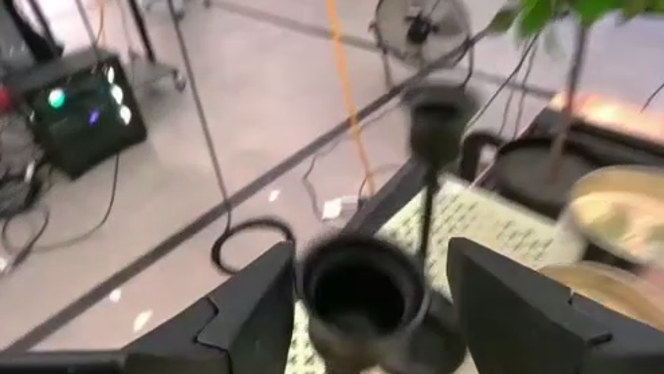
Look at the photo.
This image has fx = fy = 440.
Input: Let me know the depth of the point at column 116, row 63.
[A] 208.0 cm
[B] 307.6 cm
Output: A
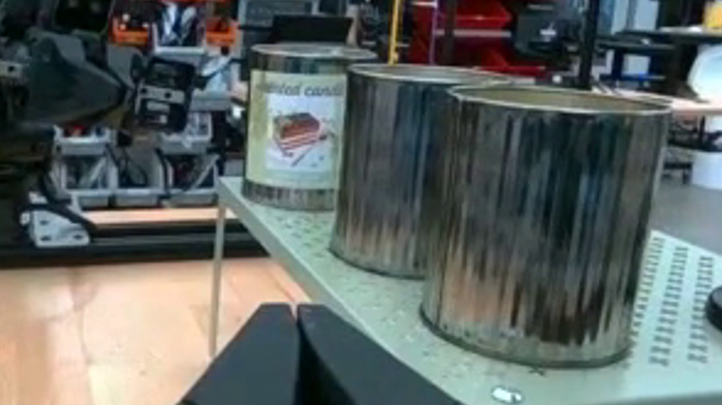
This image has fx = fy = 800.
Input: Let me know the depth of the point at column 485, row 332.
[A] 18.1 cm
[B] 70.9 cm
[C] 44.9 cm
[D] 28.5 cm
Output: D
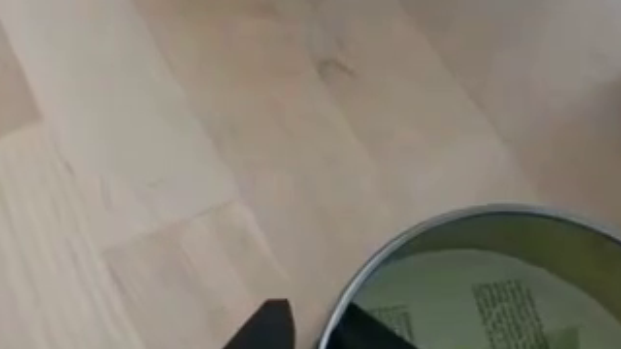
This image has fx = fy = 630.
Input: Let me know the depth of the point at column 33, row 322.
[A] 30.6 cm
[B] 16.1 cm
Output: B
